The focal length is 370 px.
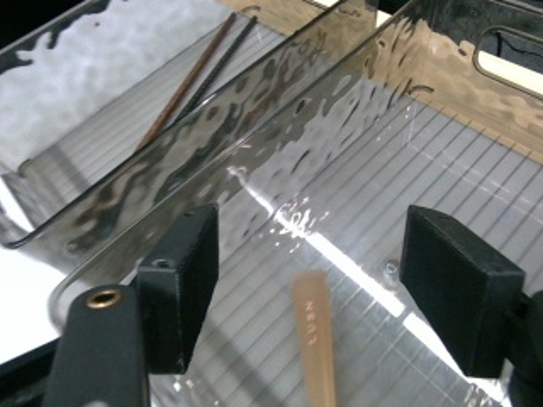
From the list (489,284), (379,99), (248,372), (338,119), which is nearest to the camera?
(489,284)

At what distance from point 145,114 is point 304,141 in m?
0.16

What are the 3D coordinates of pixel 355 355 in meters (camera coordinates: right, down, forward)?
(0.042, 0.076, 0.185)

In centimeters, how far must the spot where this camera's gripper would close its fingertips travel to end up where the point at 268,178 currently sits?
9.7

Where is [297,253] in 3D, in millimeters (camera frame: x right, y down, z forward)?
(16, 29, 218)

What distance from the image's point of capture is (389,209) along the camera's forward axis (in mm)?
222

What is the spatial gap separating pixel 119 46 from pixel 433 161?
25.2 centimetres

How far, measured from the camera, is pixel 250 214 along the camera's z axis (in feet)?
0.70

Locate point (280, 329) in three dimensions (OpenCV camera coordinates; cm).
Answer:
(0.5, 6.8, 19.7)

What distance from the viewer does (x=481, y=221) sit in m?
0.21

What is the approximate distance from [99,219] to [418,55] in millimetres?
221

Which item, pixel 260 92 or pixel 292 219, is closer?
pixel 260 92

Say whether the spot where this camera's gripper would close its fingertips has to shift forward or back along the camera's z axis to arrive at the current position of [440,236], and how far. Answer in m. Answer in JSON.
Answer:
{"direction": "back", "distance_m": 0.030}

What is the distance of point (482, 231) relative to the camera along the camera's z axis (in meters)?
0.21

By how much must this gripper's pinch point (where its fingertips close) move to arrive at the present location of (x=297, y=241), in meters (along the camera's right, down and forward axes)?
(0.006, 0.016, 0.109)

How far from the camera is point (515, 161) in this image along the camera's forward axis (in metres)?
0.22

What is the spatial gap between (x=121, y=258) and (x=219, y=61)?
21.6 centimetres

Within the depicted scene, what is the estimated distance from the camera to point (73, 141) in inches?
11.78

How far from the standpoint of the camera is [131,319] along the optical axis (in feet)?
0.20

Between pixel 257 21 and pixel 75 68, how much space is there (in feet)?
0.53

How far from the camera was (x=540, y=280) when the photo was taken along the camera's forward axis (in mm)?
187

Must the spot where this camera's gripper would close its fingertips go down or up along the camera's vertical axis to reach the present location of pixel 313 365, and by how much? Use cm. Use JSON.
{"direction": "down", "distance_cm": 7.4}

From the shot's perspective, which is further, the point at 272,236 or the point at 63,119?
the point at 63,119

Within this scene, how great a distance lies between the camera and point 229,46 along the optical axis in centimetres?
32.5

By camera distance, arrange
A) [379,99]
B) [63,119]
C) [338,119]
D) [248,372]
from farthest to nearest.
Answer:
[63,119], [379,99], [338,119], [248,372]

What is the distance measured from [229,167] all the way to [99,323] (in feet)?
0.40
